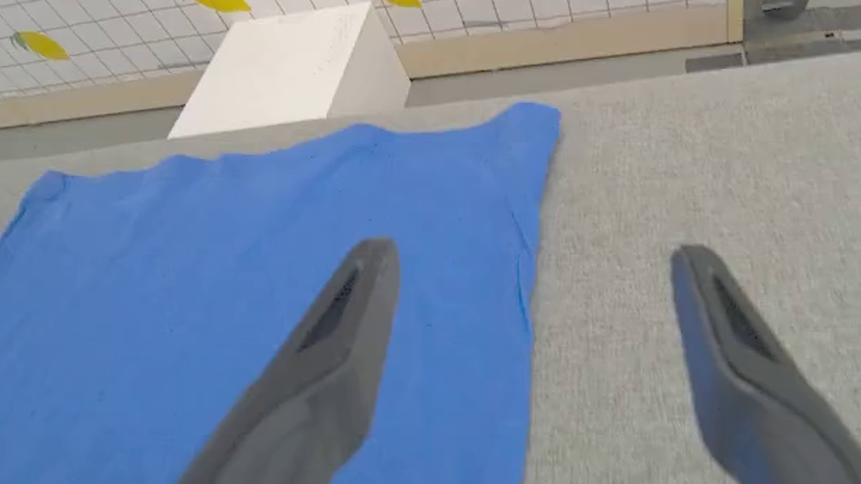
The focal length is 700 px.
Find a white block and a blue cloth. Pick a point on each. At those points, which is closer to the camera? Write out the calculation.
White block: at (303, 66), depth ~ 87.5 cm
Blue cloth: at (158, 266), depth ~ 38.2 cm
Depths: 38.2 < 87.5
Answer: blue cloth
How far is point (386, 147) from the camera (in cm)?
40.8
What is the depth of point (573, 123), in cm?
38.6
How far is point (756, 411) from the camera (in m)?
0.09
